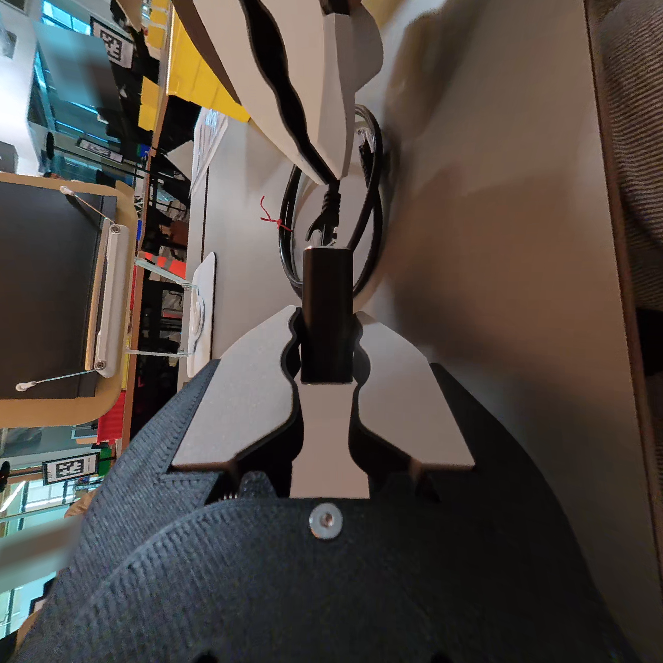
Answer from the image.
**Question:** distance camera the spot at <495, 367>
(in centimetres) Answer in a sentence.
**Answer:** The photo places the spot at <495, 367> at a depth of 12.1 cm.

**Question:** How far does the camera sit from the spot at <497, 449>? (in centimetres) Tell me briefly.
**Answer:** The depth at the spot at <497, 449> is 6.6 cm.

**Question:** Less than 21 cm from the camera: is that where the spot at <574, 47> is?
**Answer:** Yes.

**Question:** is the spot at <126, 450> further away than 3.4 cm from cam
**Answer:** Yes.

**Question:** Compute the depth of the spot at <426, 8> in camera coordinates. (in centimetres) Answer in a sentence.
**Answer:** From the lens, the spot at <426, 8> is about 16.6 cm away.

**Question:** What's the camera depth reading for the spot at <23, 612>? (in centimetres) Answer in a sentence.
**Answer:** By my estimate, the spot at <23, 612> is 352.9 cm from the camera.

